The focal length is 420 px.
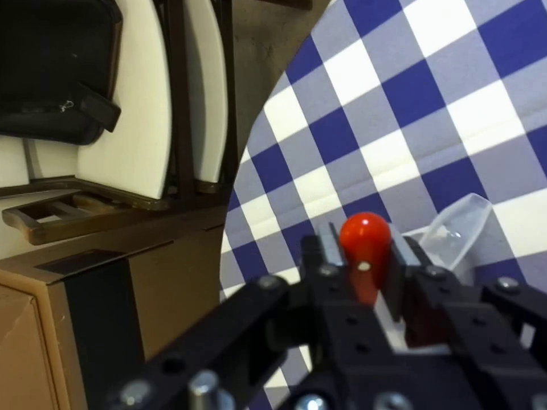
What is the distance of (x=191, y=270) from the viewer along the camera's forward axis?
3.799 ft

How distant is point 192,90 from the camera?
1.03 metres

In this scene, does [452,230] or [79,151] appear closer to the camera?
[452,230]

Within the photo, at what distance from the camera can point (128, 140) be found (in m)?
0.95

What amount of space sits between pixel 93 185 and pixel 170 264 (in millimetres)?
275

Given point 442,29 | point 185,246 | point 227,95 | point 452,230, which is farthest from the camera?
point 185,246

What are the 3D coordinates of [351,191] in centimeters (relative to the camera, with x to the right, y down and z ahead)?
(7.5, -1.3, 39.8)

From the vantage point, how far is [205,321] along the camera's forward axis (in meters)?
0.10

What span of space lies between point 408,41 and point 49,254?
98.7cm

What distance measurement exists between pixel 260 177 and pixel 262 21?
1207mm

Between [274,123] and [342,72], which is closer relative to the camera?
[342,72]

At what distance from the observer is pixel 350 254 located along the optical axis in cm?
15.5

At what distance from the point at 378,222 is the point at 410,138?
0.22 metres

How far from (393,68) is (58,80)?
84.6 centimetres

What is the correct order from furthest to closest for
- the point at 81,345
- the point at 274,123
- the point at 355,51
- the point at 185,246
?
the point at 185,246 → the point at 81,345 → the point at 274,123 → the point at 355,51

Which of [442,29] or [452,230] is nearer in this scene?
[452,230]

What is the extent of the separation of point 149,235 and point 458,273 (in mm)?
891

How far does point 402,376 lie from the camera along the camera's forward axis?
0.08m

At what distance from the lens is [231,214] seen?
19.87 inches

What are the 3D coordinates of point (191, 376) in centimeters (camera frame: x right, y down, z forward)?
(-1.7, 3.5, 8.4)

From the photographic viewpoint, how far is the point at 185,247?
1.14 metres

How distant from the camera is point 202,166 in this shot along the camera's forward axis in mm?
1033

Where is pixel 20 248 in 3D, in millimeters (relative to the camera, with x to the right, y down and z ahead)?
(-664, 115, 1105)
